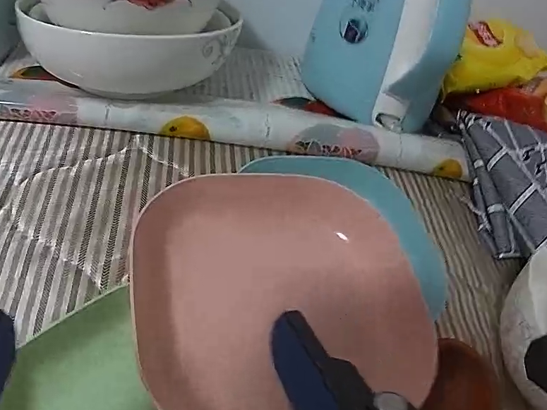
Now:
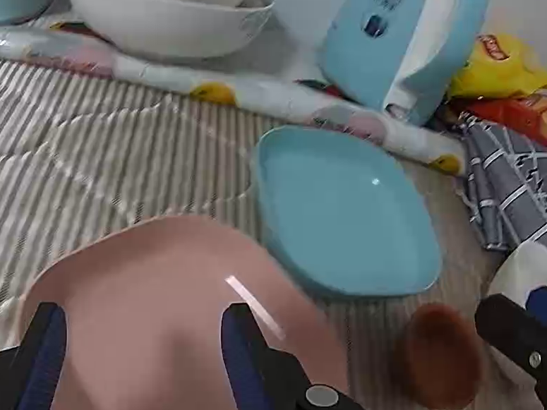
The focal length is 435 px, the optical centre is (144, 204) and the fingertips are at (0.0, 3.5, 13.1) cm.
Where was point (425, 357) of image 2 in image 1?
[439, 396]
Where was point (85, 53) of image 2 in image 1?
[45, 101]
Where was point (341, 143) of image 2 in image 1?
[326, 166]
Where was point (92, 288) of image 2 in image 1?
[51, 363]
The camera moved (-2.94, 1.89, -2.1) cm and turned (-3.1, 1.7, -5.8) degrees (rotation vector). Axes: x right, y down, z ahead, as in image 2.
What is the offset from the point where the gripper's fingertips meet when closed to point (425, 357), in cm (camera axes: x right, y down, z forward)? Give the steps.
Match in image 1: (439, 396)
Lens distortion: too large to triangulate
Depth by eye ≈ 21.2 cm
Right of the camera ≈ 17.1 cm
Down from the camera ≈ 9.3 cm
From the fingertips = (right, down, depth) − fingertips = (17.1, 9.3, 21.2) − (0.0, 3.5, 13.1) = (17.1, 5.8, 8.1) cm
Between the fingers? no
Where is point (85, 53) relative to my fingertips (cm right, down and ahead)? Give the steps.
Match in image 1: (45, 101)
Lens distortion: small
Corrected for the turn = (45, 101) rotated by (3.1, -1.7, 5.8) degrees = (42, 65)
Parallax in x = 42 − 85 = -43 px
Pixels from centre = 42 − 144 = -102 px
Depth = (focal length × move right − pixels from centre × move ahead) ÷ parallax = (435 × (-2.94) − (-102) × (-2.1)) ÷ (-43) = (-1278.9 − 214.2) ÷ (-43) = -1493.1 ÷ (-43) = 34.7 cm
Right of the camera ≈ -5.0 cm
Down from the camera ≈ -12.6 cm
From the fingertips = (right, down, depth) − fingertips = (-5.0, -12.6, 34.7) − (0.0, 3.5, 13.1) = (-5.0, -16.1, 21.6) cm
Between the fingers? no
